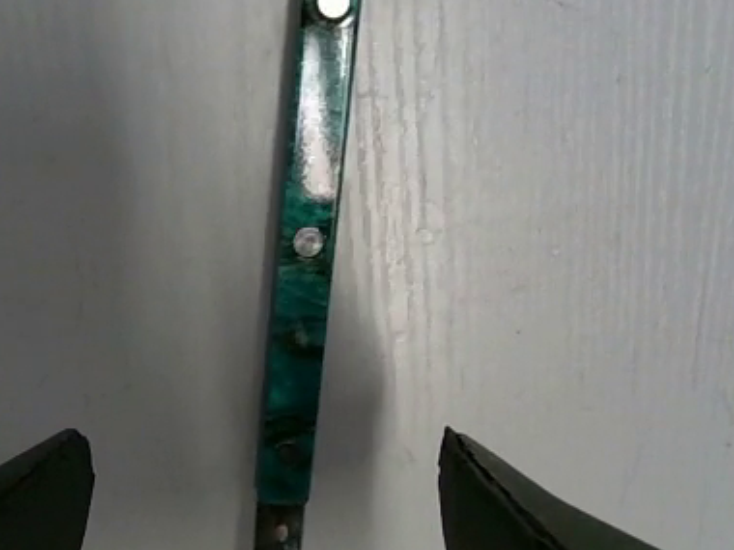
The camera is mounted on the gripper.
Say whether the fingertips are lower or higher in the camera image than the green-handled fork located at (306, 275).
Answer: The fingertips are lower in the camera image.
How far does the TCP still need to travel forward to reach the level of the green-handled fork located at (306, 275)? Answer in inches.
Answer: Estimated 1.2 inches.
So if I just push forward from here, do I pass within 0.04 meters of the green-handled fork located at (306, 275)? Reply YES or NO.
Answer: YES
